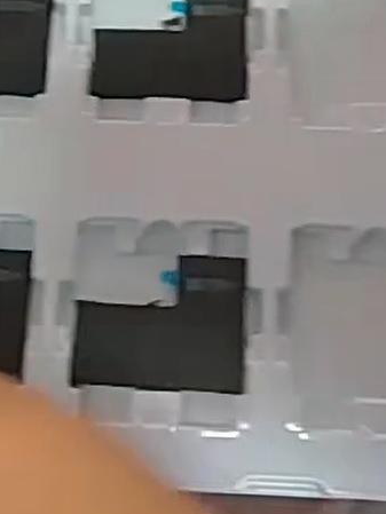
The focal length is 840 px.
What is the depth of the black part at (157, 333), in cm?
38.4
